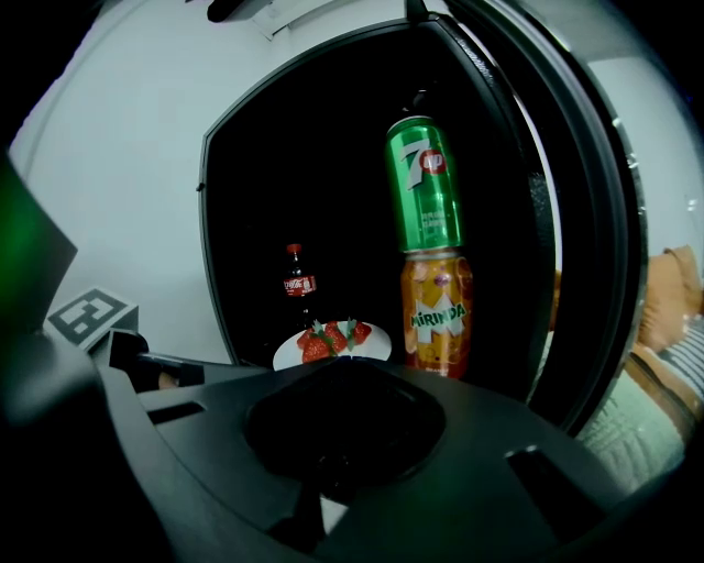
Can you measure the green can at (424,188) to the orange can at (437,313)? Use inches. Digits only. 3.1
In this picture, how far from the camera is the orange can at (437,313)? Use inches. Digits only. 3.8
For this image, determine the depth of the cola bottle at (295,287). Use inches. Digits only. 10.4
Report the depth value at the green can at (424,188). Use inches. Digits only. 3.5
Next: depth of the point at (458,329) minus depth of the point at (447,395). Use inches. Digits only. 1.5
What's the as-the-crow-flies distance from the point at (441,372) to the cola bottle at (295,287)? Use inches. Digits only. 9.2
